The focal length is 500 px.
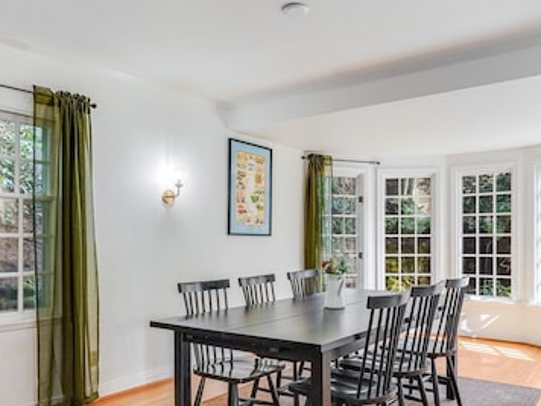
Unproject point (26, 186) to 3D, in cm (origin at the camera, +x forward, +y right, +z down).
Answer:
(376, -174, -11)

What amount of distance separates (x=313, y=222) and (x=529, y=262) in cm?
259

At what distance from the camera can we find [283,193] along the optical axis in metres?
5.96

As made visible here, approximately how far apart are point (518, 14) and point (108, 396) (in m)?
3.99

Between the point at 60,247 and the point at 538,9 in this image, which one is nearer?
the point at 538,9

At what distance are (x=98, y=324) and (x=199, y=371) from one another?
1.22 metres

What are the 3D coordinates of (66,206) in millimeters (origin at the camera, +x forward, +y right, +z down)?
(3762, -1473, 31)

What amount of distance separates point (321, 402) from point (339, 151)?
4260 mm

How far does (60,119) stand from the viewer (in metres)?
3.80

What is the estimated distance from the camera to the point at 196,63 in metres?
4.01

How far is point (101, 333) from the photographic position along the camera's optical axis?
4.03m

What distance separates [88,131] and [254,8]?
1.69m

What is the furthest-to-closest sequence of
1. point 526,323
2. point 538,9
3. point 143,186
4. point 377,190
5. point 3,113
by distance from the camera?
point 377,190
point 526,323
point 143,186
point 3,113
point 538,9

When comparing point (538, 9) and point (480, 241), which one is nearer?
point (538, 9)

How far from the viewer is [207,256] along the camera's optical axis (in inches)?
195

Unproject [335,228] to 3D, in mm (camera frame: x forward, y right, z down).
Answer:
(6630, 865, 350)

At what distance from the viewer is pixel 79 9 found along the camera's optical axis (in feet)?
10.3

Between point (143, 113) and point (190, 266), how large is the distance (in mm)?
1444

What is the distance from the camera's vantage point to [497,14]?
3.02 meters

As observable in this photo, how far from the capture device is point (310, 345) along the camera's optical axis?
2358 mm

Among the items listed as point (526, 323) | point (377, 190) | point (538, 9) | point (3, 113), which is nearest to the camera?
point (538, 9)

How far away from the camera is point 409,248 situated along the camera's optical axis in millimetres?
6698

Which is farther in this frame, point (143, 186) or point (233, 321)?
point (143, 186)
